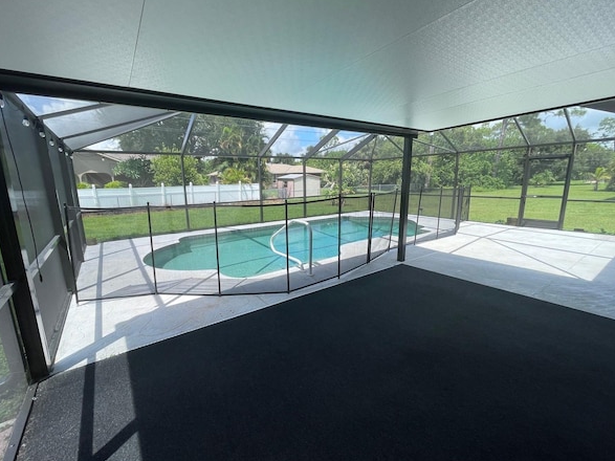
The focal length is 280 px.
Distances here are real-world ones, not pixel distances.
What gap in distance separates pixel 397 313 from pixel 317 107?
2549mm

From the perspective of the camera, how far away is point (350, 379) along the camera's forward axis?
2.22 m

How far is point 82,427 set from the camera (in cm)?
174

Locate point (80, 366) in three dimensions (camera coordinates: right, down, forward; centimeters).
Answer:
(-198, 118, 233)

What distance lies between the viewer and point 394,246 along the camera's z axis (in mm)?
6489

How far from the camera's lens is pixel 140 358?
95.7 inches

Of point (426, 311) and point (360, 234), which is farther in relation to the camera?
point (360, 234)

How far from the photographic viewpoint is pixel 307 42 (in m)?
1.66

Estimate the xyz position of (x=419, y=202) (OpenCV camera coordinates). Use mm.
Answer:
(3020, -743, 7676)

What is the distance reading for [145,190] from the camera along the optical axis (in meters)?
9.27

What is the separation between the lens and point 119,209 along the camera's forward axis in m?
4.31

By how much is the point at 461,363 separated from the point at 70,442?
2.92m

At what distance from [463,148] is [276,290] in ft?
29.9

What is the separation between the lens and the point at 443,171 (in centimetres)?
1193

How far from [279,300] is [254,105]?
2370mm

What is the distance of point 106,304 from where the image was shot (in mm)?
3517

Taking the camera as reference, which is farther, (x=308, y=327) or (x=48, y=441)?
(x=308, y=327)

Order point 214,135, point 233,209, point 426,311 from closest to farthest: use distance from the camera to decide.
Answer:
point 426,311 → point 214,135 → point 233,209

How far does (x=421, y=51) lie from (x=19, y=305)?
3.39 meters

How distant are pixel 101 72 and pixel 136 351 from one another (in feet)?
7.57

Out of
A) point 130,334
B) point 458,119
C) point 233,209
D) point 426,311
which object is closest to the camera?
point 130,334

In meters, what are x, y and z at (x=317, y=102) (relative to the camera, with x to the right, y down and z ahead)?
(0.10, -1.33, 2.94)

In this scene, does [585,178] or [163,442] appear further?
[585,178]
